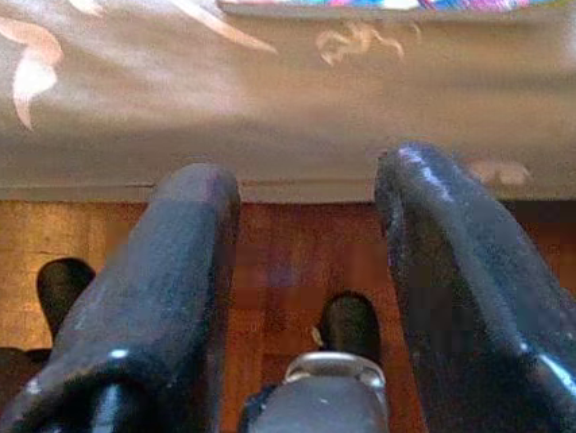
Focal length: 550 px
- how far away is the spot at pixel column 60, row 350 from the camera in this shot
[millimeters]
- 61 mm.
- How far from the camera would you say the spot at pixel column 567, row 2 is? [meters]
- I'd say 0.23 m.
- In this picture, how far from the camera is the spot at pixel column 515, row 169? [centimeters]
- I'd say 33 cm.
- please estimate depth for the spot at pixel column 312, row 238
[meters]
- It's roughly 0.68 m from the lens.
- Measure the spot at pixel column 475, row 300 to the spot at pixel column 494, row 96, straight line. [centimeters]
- Around 23 cm.
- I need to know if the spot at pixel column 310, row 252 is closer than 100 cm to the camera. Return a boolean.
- True
